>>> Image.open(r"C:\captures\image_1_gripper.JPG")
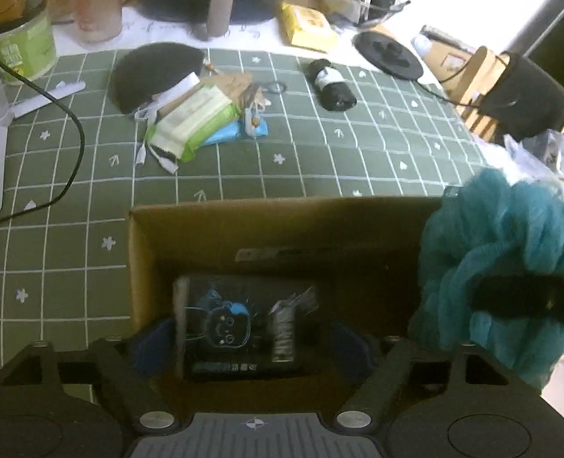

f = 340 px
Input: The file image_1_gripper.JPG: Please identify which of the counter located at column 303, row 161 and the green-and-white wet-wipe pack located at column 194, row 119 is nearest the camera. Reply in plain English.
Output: The closer one is the green-and-white wet-wipe pack.
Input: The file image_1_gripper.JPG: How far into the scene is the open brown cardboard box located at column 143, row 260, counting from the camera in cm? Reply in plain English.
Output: The depth is 16 centimeters.
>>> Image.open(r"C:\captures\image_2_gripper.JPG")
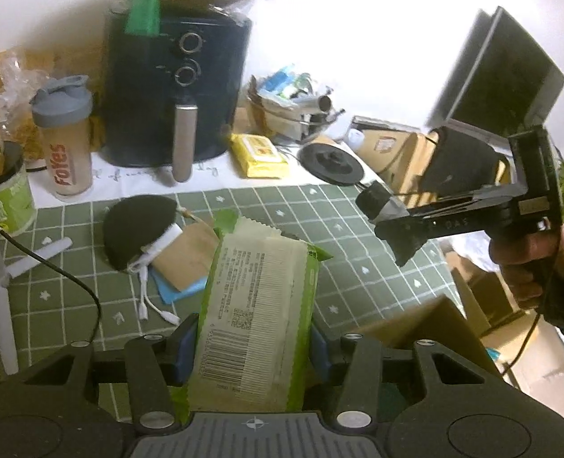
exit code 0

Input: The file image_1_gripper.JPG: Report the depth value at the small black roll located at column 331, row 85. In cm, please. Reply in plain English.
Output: Roughly 44 centimeters.
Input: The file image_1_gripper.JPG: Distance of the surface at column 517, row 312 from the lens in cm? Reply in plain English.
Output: Depth: 11 centimeters.
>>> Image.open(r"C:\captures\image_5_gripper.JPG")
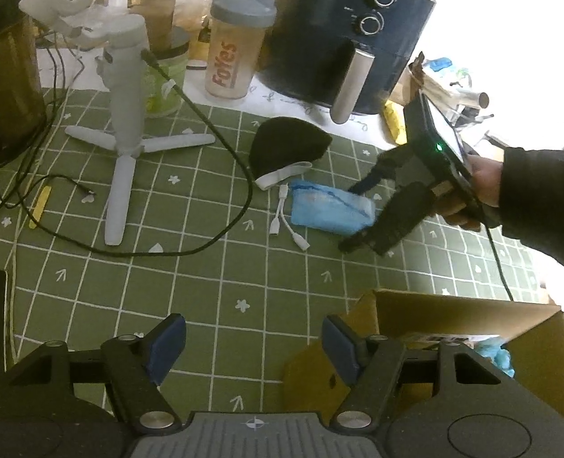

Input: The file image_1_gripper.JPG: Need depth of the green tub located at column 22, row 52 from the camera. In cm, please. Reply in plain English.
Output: About 29 centimeters.
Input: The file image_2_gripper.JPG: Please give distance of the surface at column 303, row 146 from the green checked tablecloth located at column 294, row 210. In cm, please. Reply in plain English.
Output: I'd say 22 centimeters.
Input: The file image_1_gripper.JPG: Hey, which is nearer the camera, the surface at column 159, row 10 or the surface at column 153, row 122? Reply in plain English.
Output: That's the surface at column 153, row 122.
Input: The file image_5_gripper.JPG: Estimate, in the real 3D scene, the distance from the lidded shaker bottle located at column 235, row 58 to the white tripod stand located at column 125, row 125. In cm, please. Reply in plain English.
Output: The distance is about 20 centimeters.
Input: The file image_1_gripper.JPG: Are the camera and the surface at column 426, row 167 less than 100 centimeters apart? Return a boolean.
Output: True
